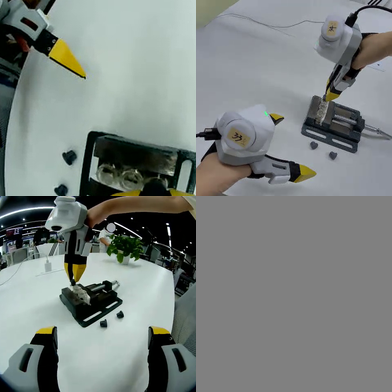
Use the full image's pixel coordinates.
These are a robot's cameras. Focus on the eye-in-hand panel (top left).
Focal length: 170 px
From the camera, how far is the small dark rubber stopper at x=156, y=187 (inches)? ~4.2 inches
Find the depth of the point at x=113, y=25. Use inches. ~9.4 inches
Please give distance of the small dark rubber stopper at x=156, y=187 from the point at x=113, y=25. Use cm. ~22.2 centimetres
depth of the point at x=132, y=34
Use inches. ~8.7 inches
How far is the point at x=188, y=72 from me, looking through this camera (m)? ~0.177 metres
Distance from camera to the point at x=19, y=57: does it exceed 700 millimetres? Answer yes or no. yes
